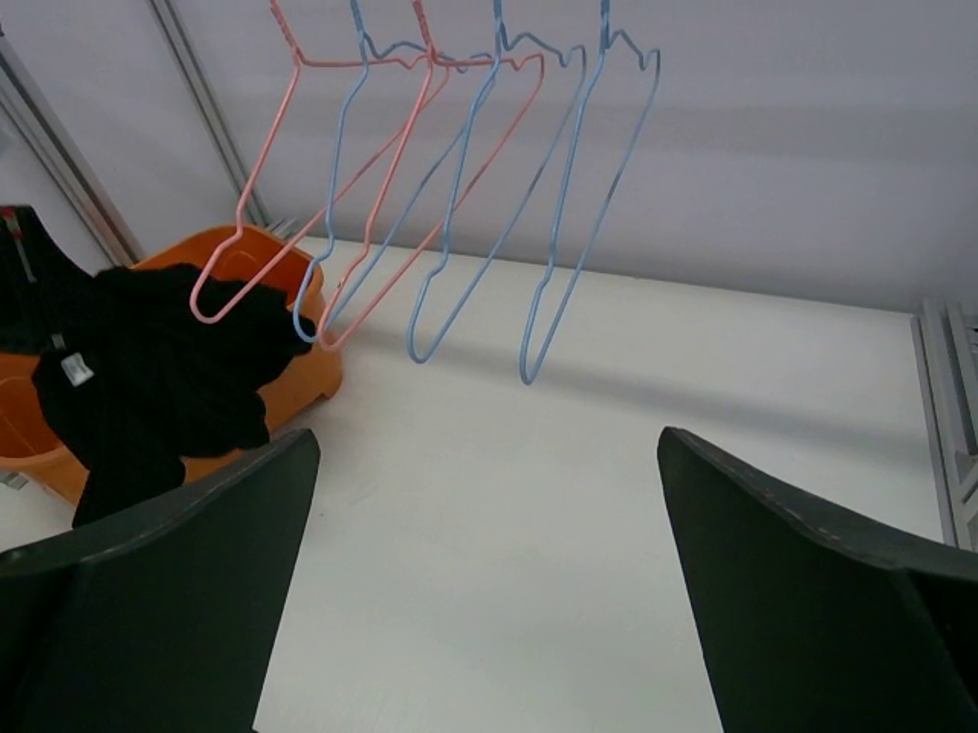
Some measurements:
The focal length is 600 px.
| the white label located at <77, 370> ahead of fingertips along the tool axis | 0.195 m. |
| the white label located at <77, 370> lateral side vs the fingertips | Left. |
